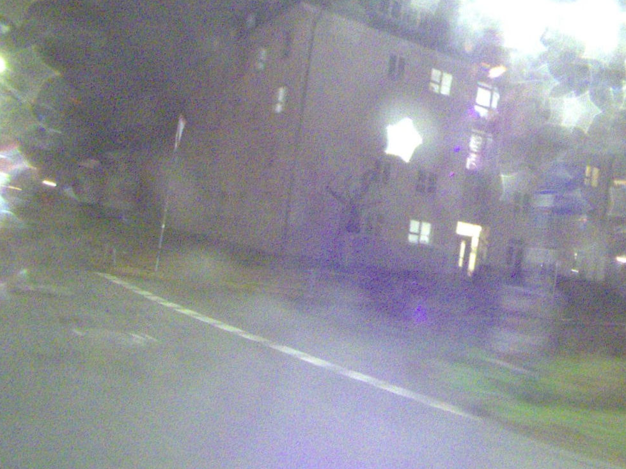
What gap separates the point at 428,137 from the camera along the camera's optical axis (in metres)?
34.2

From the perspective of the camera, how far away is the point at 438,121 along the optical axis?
1351 inches

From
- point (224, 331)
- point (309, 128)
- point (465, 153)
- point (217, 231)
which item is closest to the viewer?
point (224, 331)

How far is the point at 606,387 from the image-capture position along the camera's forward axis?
25.5 ft

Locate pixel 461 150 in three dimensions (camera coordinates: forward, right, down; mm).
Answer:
(34904, 8381, -4587)

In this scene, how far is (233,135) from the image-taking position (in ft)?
131

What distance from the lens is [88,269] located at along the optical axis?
49.7ft

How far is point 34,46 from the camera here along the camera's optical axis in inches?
1542

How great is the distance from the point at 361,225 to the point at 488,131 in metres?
10.3

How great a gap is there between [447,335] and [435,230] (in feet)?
74.6

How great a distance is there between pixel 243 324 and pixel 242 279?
729cm

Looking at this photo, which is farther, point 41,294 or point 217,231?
point 217,231

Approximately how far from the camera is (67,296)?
1055 cm

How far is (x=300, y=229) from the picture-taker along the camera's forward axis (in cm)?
3136

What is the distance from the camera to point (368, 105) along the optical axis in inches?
1279

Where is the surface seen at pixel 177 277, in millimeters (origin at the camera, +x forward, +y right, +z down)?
(15156, -3006, 957)

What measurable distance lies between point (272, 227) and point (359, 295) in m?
15.0

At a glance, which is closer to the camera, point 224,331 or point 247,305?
point 224,331

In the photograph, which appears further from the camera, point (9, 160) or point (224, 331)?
point (9, 160)

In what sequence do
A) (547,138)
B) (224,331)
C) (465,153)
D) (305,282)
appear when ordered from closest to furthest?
(547,138) < (224,331) < (305,282) < (465,153)

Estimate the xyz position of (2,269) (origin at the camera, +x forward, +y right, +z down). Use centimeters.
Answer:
(1332, -582, 67)

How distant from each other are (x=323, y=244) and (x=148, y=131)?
1833 inches

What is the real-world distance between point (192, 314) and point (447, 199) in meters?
26.4
